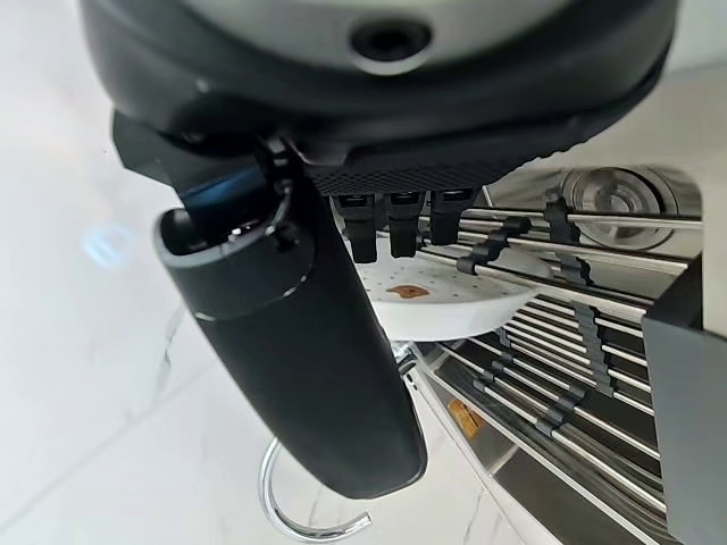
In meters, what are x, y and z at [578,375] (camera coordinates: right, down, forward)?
(0.203, 0.085, 0.320)

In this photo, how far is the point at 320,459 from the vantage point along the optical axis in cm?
8.1

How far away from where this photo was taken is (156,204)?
432 mm

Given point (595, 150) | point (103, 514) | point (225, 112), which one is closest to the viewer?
point (225, 112)

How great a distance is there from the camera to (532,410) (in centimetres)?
36.0

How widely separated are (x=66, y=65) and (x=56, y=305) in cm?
27.2

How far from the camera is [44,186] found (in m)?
0.38

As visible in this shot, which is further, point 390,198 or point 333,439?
point 390,198

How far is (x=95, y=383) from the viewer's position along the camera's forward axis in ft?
1.48

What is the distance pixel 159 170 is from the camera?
2.02 inches

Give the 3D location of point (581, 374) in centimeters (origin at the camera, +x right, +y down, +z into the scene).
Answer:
(20.4, 8.3, 31.8)

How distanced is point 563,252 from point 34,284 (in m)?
0.54

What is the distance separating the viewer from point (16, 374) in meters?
0.41

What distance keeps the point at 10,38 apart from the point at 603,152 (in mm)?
535

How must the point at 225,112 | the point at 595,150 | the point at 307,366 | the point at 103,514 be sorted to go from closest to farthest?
1. the point at 225,112
2. the point at 307,366
3. the point at 595,150
4. the point at 103,514

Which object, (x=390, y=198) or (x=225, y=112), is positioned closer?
(x=225, y=112)

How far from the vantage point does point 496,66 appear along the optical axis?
4.2cm

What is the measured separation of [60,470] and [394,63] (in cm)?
64.4

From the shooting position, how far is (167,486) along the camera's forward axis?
1.706 feet

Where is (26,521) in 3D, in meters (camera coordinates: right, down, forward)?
(-0.449, 0.319, 0.448)

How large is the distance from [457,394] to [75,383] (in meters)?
0.50

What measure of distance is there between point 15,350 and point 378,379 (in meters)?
0.54

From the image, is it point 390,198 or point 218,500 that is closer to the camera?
point 390,198
